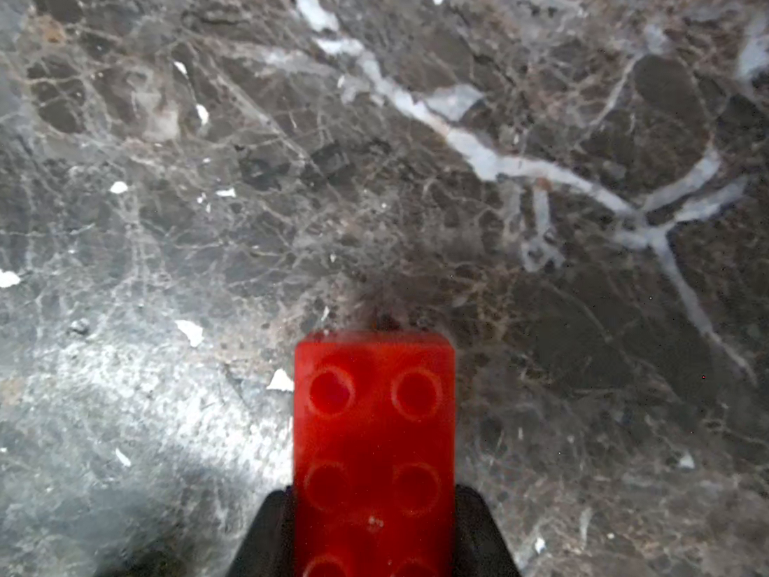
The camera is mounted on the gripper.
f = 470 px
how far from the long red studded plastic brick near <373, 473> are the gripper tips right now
approx. 0.015 m
